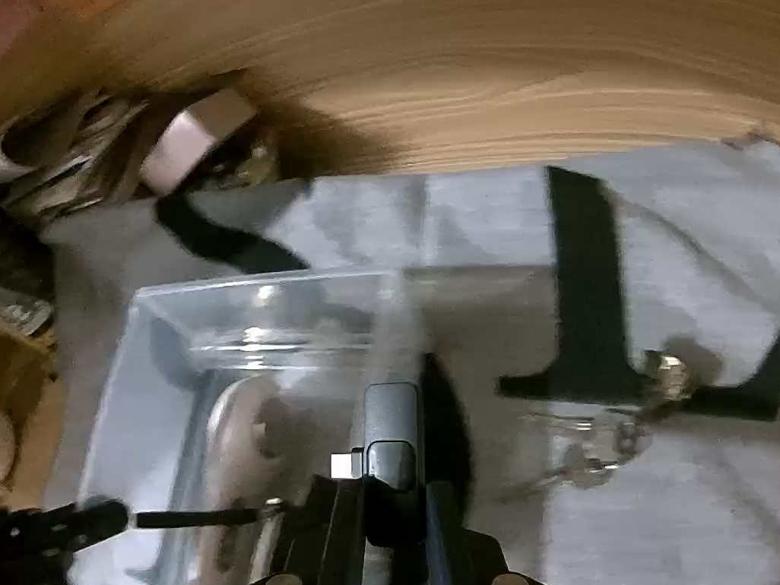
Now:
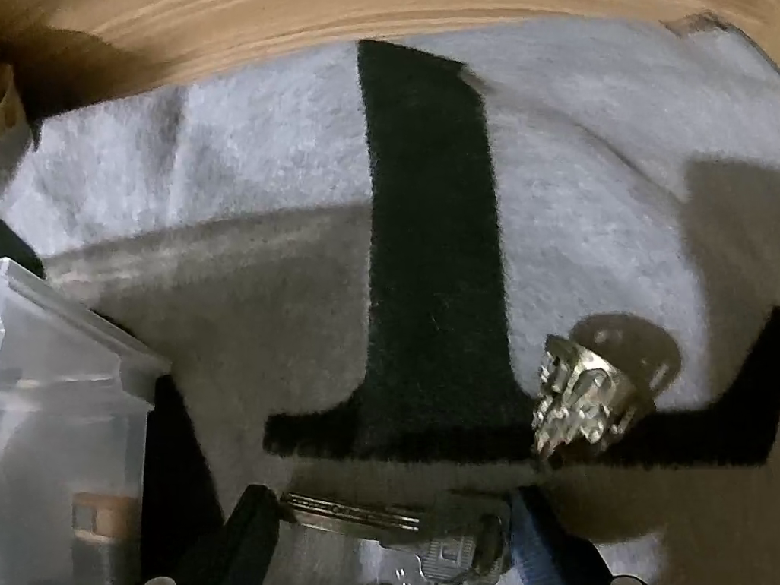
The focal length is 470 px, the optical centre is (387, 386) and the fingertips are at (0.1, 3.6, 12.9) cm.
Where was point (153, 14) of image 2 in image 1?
[388, 113]
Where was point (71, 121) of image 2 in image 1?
[341, 184]
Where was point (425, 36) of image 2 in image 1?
[577, 159]
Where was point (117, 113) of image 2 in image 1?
[379, 185]
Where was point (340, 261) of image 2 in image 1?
[539, 296]
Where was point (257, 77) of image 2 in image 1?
[480, 181]
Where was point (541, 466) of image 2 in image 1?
[646, 409]
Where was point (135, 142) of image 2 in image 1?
[396, 208]
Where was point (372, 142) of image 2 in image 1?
[554, 230]
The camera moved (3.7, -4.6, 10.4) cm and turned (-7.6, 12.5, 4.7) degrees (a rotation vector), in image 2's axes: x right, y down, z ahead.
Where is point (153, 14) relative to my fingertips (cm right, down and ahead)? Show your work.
Match in image 1: (388, 113)
Lens distortion: too large to triangulate
Depth by eye ~ 15.3 cm
Right of the camera ~ -11.4 cm
Down from the camera ~ -18.1 cm
Offset = (right, down, depth) - fingertips = (-11.4, -18.1, 15.3) - (0.1, 3.6, 12.9) = (-11.5, -21.7, 2.4) cm
Between the fingers? no
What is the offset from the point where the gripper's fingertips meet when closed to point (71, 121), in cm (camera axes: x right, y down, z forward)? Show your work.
Match in image 1: (341, 184)
Lens distortion: too large to triangulate
Depth by eye ~ 14.5 cm
Right of the camera ~ -13.7 cm
Down from the camera ~ -11.5 cm
Offset = (right, down, depth) - fingertips = (-13.7, -11.5, 14.5) - (0.1, 3.6, 12.9) = (-13.8, -15.1, 1.6) cm
Between the fingers? no
